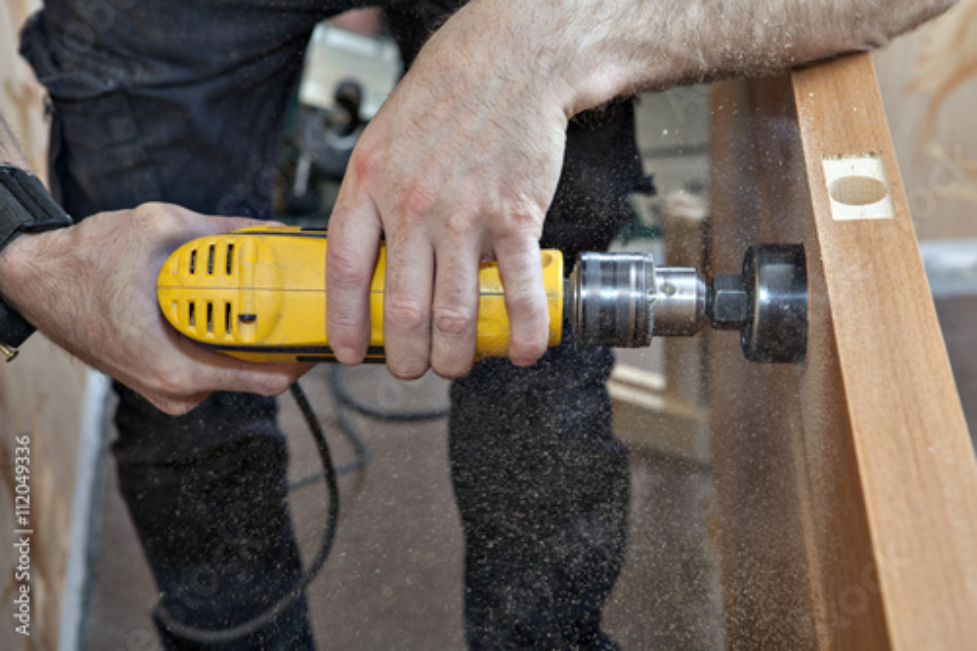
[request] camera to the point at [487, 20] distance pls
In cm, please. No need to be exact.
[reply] 61
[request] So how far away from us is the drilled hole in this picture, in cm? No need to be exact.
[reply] 56
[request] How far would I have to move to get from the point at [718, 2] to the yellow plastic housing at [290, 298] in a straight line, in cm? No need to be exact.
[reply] 26
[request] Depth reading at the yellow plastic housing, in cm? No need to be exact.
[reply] 63
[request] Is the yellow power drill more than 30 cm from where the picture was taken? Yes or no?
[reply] Yes
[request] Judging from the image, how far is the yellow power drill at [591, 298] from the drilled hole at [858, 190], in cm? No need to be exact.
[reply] 13
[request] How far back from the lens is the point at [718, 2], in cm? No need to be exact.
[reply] 62
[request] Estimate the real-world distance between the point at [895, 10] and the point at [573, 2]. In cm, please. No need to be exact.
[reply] 16
